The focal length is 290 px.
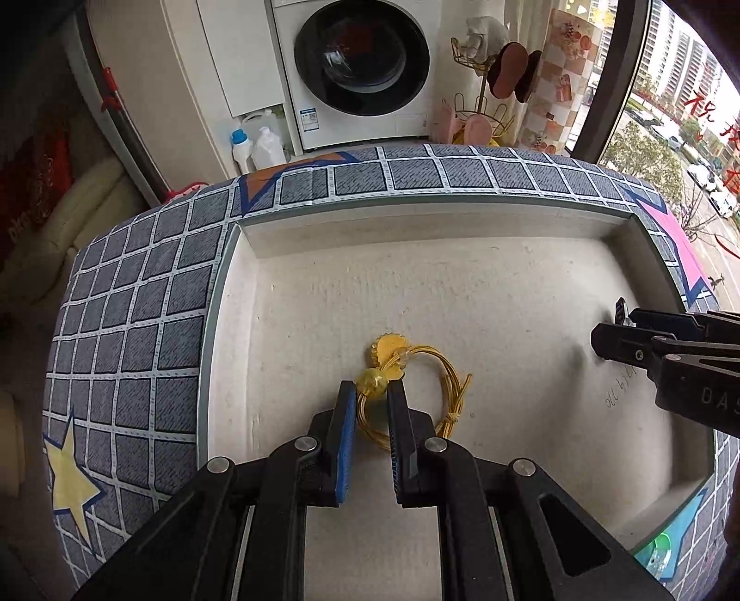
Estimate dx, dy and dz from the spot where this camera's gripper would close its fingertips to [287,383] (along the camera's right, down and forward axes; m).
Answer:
(-0.043, -0.001, 0.006)

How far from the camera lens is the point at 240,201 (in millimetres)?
200

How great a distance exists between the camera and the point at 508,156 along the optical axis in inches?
8.33

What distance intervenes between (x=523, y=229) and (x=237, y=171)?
1.149 metres

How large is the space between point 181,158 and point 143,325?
2.958 ft

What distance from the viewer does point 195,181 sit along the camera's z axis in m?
0.808

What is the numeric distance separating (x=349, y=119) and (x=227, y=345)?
3.962ft

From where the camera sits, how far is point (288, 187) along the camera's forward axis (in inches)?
7.91

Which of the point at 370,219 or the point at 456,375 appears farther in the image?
the point at 370,219

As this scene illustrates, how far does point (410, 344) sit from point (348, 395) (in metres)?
0.048

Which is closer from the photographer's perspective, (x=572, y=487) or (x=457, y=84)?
(x=572, y=487)

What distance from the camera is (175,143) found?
634mm

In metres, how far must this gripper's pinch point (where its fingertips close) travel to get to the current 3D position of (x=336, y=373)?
0.020

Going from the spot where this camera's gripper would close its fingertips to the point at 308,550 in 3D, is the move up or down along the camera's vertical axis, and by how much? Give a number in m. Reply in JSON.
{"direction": "down", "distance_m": 0.076}

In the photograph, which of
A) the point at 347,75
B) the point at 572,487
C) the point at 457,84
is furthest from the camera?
the point at 457,84

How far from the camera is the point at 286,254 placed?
0.559 ft

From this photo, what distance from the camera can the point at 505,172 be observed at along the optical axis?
203mm

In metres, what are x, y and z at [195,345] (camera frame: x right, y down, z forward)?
(-0.108, 0.018, 0.150)

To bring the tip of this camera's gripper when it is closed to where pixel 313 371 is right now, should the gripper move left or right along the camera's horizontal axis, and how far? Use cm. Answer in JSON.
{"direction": "left", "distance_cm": 2.9}

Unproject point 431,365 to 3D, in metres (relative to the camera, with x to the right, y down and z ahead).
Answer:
(0.028, 0.024, 0.135)

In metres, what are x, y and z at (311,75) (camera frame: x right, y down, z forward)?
(-0.229, -0.897, 0.761)

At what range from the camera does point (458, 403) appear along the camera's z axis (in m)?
0.124

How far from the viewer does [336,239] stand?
0.165 meters

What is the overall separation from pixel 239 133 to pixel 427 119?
0.802 metres

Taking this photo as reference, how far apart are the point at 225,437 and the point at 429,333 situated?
0.113 metres

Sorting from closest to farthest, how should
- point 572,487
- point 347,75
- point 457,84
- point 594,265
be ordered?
point 572,487
point 594,265
point 347,75
point 457,84

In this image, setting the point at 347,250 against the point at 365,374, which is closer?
the point at 365,374
